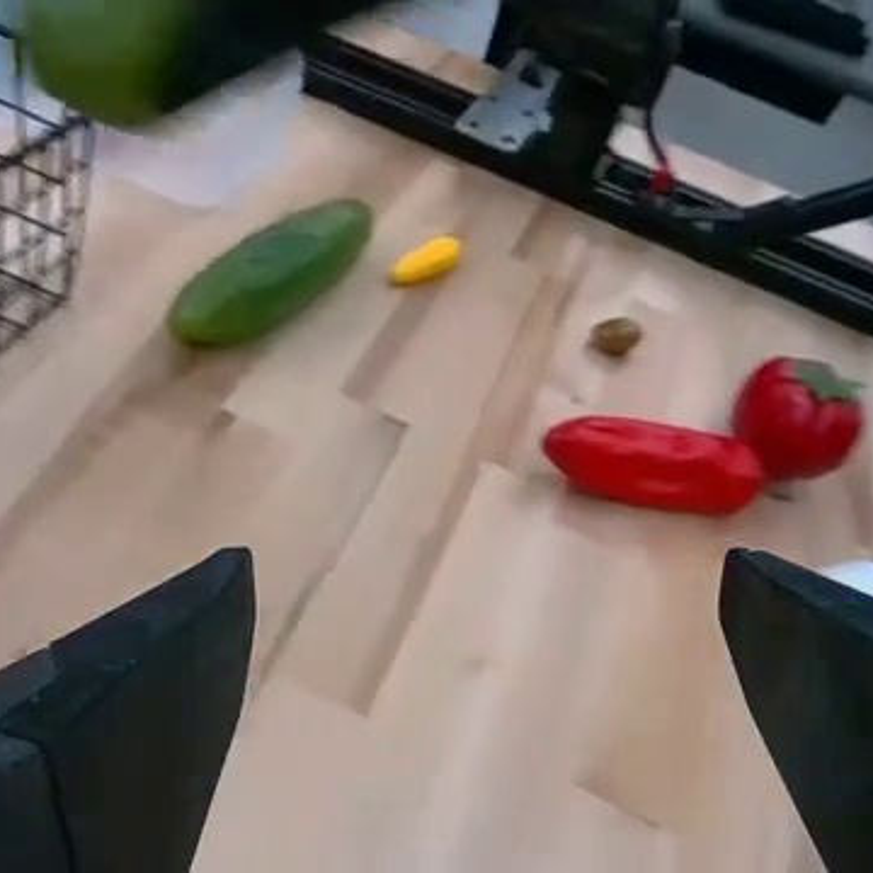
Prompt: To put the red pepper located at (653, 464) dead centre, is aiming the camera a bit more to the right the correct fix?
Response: yes

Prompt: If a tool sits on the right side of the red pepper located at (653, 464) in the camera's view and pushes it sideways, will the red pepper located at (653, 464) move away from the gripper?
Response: no

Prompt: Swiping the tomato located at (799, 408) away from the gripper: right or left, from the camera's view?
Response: right

